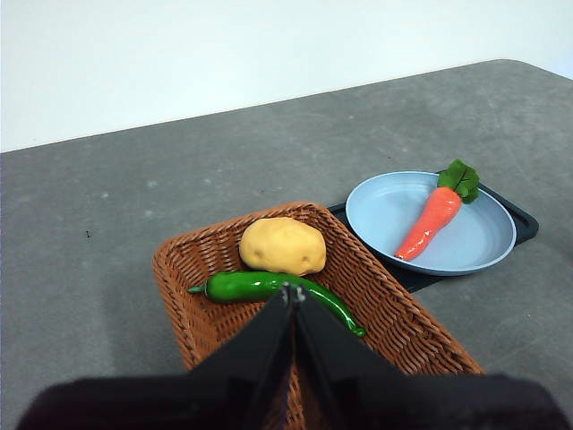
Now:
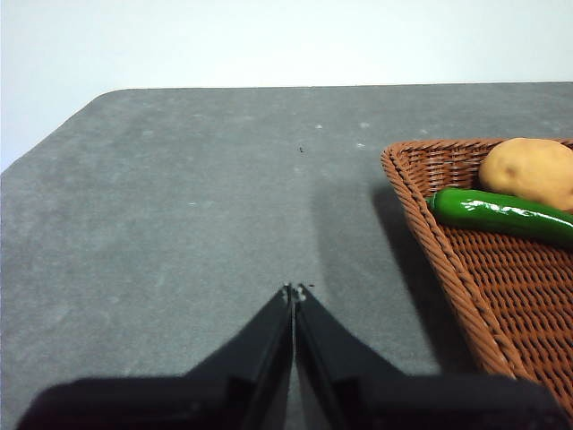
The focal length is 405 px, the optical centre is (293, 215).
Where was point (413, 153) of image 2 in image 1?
[184, 247]
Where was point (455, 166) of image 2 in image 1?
[223, 246]
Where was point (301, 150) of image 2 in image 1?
[88, 234]
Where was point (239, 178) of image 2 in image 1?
[23, 293]
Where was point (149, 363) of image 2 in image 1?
out of view
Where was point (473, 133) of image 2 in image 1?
[249, 174]
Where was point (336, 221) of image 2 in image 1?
[129, 322]
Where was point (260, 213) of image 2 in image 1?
[51, 336]
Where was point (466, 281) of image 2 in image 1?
hidden
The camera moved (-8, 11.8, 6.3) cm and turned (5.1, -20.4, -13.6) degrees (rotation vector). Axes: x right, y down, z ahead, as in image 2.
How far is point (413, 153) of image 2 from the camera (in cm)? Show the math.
In image 1: (184, 247)
Lens distortion: small
Corrected for the turn = (184, 247) rotated by (-5.1, 20.4, 13.6) degrees = (321, 273)
Shift in y = 273 - 153 = 120 px
Pixels from centre = 273 - 215 = 58 px
Depth = (focal length · move down - pixels from centre · move ahead) / shift = (405 · 11.8 - 58 · 6.3) / 120 = (4779 - 365.4) / 120 = 4413.6 / 120 = 36.8 cm
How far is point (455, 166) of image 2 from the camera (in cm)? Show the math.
In image 1: (223, 246)
Lens distortion: small
Corrected for the turn = (223, 246) rotated by (-5.1, 20.4, 13.6) degrees = (358, 282)
Shift in y = 282 - 166 = 116 px
Pixels from centre = 282 - 215 = 67 px
Depth = (focal length · move down - pixels from centre · move ahead) / shift = (405 · 11.8 - 67 · 6.3) / 116 = (4779 - 422.1) / 116 = 4356.9 / 116 = 37.6 cm
